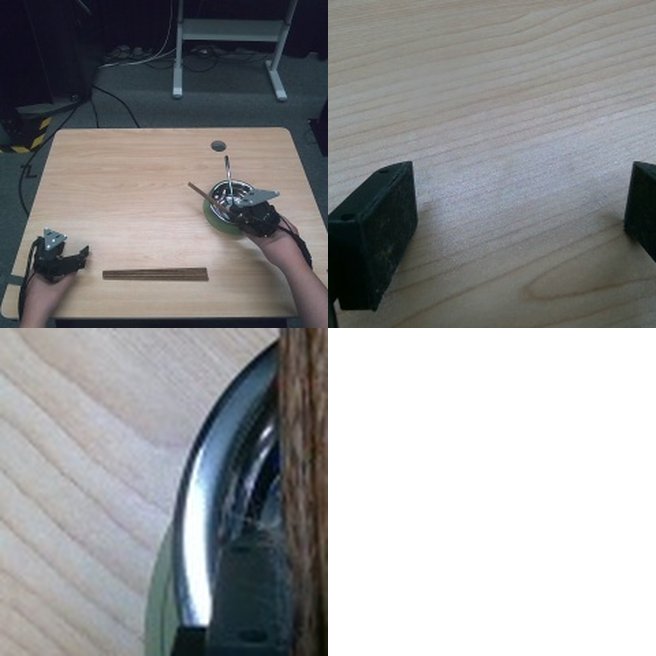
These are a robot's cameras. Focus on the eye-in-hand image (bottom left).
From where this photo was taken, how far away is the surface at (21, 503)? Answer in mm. 184 millimetres
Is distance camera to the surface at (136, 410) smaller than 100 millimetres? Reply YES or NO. NO
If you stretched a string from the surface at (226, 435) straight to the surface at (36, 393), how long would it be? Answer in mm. 89 millimetres
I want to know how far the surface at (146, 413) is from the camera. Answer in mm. 200 millimetres
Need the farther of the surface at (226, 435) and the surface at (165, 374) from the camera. The surface at (165, 374)
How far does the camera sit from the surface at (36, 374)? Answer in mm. 207 millimetres
